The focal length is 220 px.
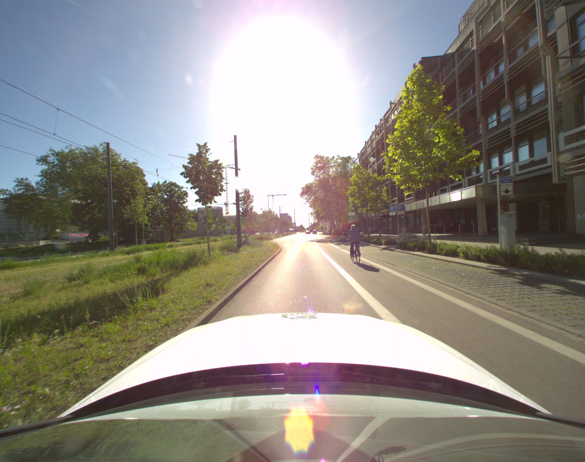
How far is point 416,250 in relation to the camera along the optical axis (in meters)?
12.9

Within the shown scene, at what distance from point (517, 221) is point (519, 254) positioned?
15.1 metres

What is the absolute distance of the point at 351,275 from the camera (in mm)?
7294

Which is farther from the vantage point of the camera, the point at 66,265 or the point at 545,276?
the point at 66,265

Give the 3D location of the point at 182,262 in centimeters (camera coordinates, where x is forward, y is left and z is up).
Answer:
(894, 465, -132)

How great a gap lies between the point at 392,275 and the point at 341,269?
6.29 feet

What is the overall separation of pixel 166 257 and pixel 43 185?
55153mm

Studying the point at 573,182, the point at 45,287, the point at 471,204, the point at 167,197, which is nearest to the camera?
the point at 45,287

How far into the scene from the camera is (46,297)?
18.1 feet

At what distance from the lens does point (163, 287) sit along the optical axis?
17.9 ft

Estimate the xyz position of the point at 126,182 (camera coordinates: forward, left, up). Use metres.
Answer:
(38.92, 30.21, 8.31)

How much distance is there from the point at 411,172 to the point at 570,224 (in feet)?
28.9

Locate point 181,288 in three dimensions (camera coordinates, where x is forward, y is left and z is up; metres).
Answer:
(5.38, 2.82, -1.44)

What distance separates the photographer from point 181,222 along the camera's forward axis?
61584mm

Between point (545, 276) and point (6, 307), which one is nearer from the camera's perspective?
point (6, 307)

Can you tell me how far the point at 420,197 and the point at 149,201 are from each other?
1781 inches

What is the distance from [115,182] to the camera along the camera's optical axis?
124 ft

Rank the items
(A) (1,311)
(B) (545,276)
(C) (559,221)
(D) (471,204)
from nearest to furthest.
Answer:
1. (A) (1,311)
2. (B) (545,276)
3. (C) (559,221)
4. (D) (471,204)

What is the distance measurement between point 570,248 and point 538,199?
933 centimetres

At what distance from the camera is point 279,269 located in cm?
877

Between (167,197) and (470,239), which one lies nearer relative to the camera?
(470,239)

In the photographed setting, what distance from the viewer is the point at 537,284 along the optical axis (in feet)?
16.9

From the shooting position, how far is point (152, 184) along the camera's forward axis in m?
47.0
